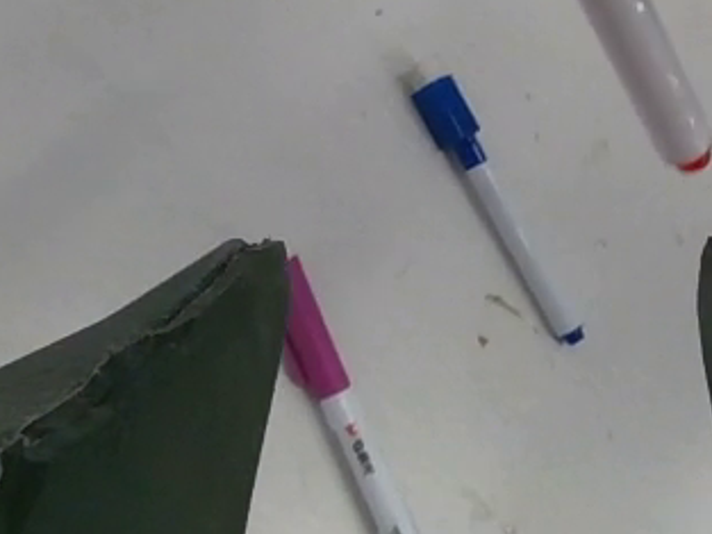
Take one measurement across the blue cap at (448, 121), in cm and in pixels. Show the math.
Real size: about 3.3 cm
Edges: (428, 82), (473, 167)
Apparent size = sqrt((473 - 428)^2 + (167 - 82)^2) = 96 px
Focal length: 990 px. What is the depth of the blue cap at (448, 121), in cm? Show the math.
Distance from the camera = focal length * real size / apparent size = 990 * 3.3 / 96 = 34.0 cm
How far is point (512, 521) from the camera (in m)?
0.31
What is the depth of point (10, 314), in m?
0.25
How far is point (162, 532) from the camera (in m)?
0.10
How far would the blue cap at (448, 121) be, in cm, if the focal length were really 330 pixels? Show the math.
Distance from the camera = focal length * real size / apparent size = 330 * 3.3 / 96 = 11.3 cm
